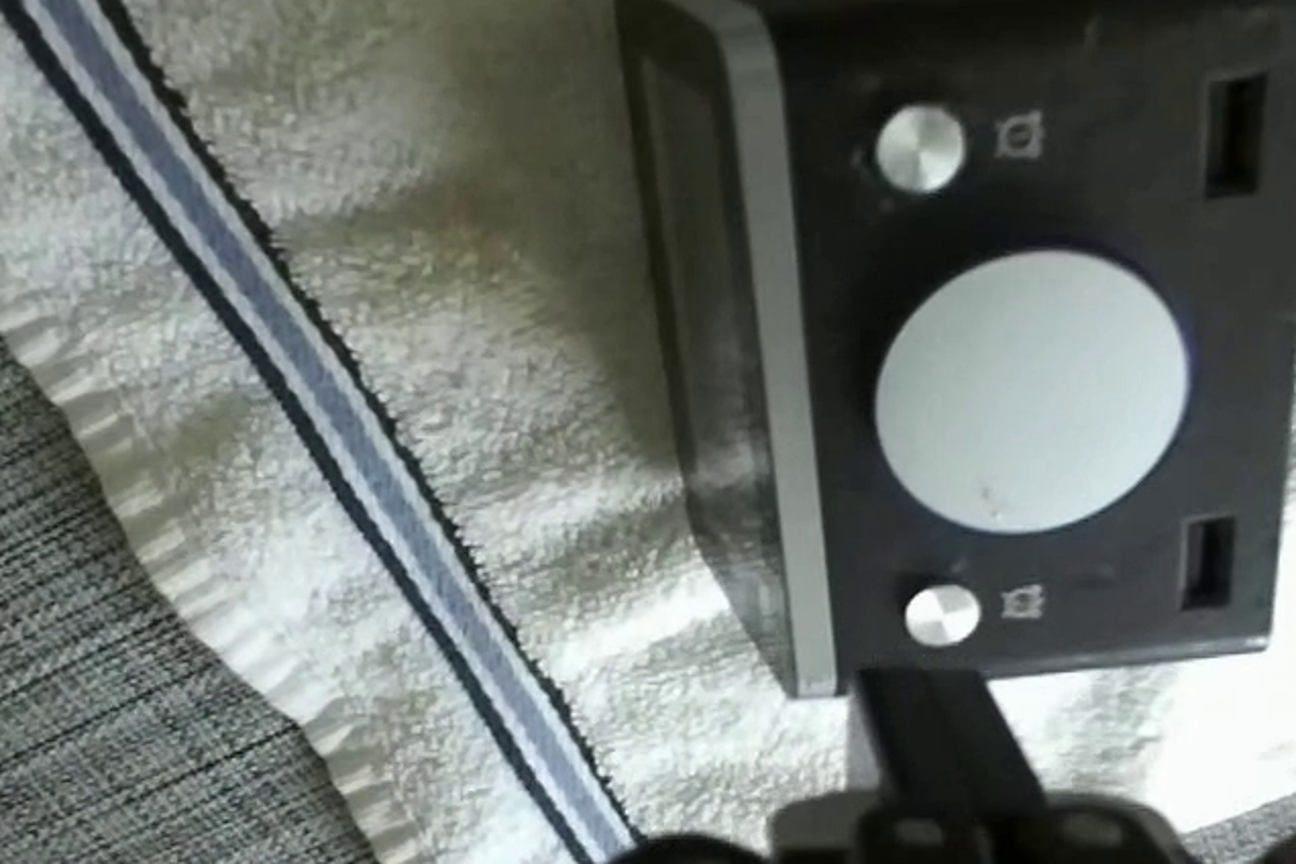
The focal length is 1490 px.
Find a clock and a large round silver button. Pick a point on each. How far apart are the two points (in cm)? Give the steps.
Clock: pixel (995, 227), depth ~ 17.8 cm
Large round silver button: pixel (1034, 390), depth ~ 18.6 cm
Difference in the image plane ~ 2.0 cm
Depth difference = 18.6 - 17.8 = 0.8 cm
Total distance = sqrt(difference in the image plane**2 + depth difference**2) = sqrt(2.0**2 + 0.8**2) = 2.2 cm
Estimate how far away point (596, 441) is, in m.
0.27
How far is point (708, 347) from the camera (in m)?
0.22
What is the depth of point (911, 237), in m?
0.18
